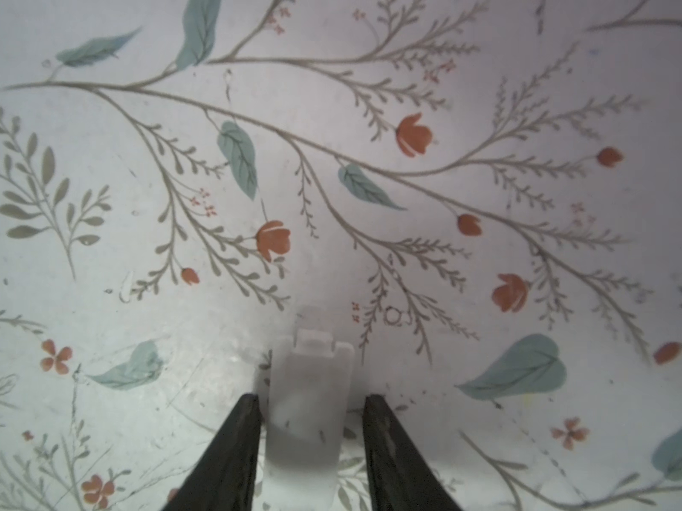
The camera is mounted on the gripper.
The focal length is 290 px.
[INFO] the small translucent white battery cover at (310, 376) camera range: 9.4cm
[INFO] the point at (325, 318) z distance from camera: 9.5cm
[INFO] depth to the point at (599, 286): 9.8cm
[INFO] the point at (22, 58) distance from the small translucent white battery cover at (310, 376): 13.4cm
